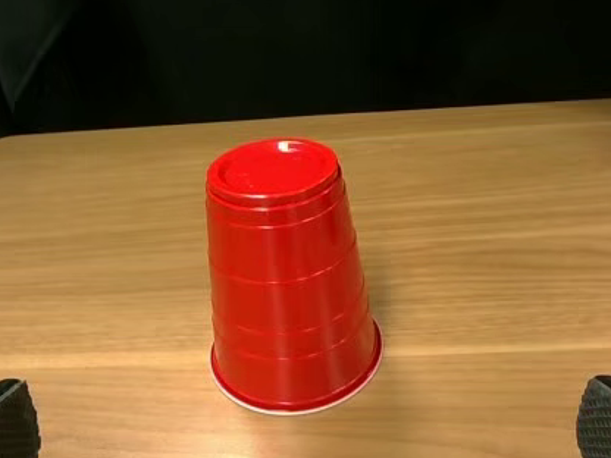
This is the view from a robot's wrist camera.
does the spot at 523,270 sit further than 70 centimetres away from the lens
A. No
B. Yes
A. No
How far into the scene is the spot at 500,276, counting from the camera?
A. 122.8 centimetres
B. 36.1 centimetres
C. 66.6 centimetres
B. 36.1 centimetres
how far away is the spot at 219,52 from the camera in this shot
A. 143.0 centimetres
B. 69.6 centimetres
B. 69.6 centimetres
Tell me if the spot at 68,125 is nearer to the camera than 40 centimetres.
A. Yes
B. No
B. No
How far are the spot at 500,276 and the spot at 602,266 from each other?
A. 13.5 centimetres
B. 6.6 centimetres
B. 6.6 centimetres
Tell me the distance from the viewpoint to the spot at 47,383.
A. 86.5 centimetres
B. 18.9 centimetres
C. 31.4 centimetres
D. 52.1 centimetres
C. 31.4 centimetres
